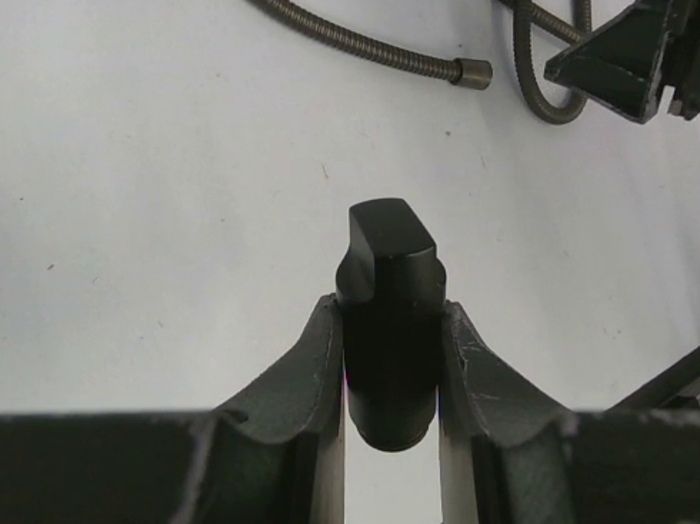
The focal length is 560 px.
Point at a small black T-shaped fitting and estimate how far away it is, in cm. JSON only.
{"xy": [392, 277], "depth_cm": 11.6}
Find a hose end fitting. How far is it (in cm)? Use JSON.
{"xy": [475, 70], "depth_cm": 39.8}
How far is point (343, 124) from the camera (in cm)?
34.8
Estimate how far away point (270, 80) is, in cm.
32.4
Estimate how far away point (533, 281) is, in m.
0.429
